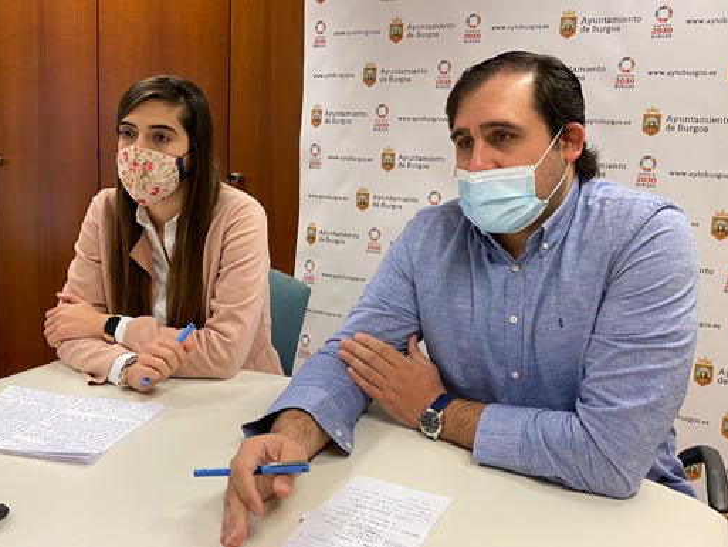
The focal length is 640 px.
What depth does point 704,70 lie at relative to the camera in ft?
7.65

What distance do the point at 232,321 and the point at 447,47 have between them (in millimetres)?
1686

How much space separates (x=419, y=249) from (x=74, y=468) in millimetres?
853

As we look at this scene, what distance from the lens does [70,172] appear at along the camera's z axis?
3930 mm

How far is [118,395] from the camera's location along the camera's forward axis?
1.48 m

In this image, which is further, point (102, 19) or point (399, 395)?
point (102, 19)

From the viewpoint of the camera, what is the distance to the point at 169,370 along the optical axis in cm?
151

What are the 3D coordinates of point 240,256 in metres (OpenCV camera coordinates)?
(-0.36, -0.05, 1.86)

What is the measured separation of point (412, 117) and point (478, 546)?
7.36ft

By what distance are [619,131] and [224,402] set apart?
1858 mm

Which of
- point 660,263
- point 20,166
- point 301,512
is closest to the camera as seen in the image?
point 301,512

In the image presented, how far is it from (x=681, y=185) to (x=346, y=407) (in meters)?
1.74

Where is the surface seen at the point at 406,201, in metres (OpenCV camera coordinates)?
(0.19, -0.33, 2.92)

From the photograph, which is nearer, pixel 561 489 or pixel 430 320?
pixel 561 489

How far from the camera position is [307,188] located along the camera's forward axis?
3.17m

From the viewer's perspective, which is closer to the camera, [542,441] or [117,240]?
[542,441]

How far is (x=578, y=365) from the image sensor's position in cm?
133

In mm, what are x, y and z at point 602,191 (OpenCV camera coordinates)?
(531, -183, 1431)

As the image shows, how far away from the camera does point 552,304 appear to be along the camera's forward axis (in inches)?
52.7

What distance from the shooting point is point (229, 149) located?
3.42 meters

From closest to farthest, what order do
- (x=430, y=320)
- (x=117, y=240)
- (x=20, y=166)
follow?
(x=430, y=320) < (x=117, y=240) < (x=20, y=166)

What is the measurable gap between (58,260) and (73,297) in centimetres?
245

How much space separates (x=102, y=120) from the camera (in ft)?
12.4
